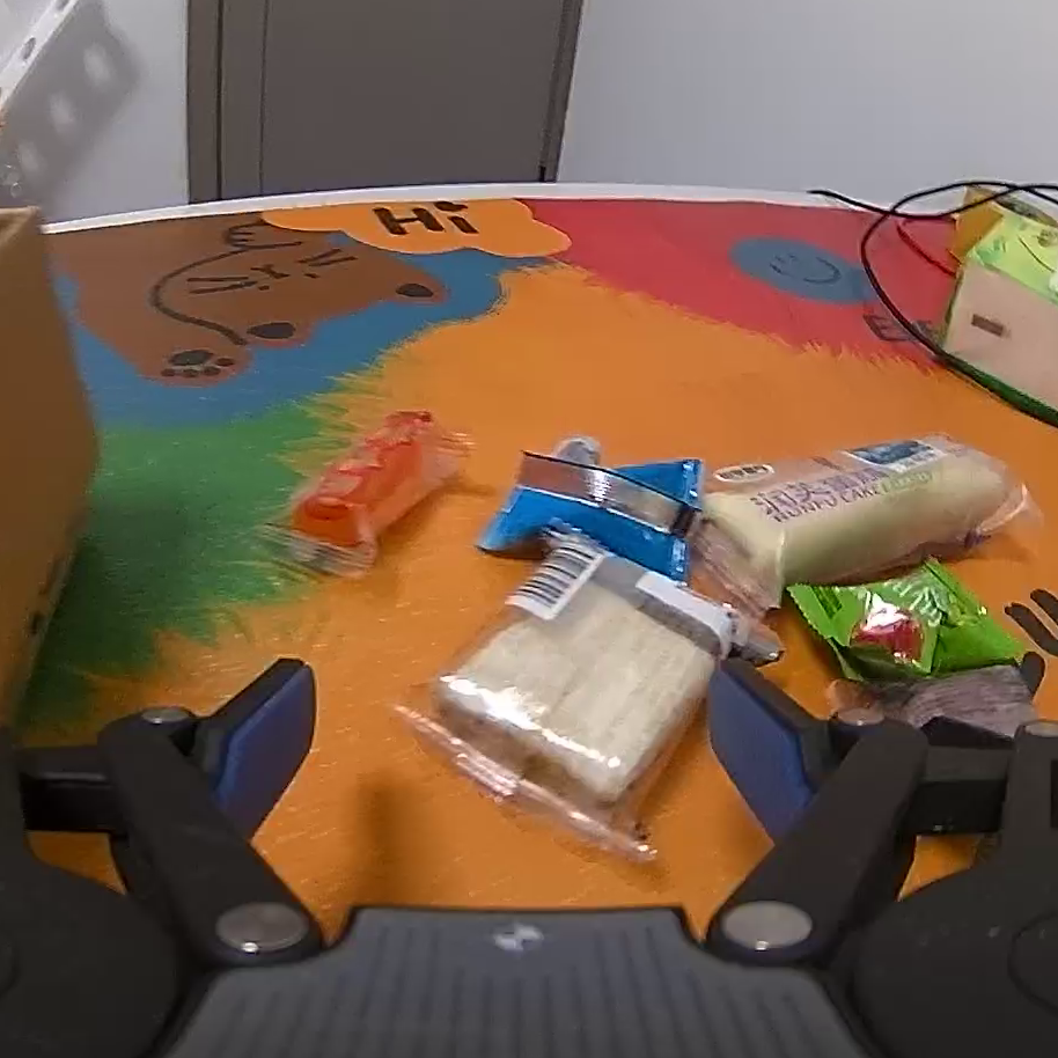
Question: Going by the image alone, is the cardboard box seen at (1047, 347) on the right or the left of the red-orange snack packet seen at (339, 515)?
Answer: right

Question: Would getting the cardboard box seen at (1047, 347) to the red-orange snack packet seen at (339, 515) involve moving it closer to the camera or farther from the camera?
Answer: closer

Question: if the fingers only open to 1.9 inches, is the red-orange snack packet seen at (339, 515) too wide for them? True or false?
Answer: false

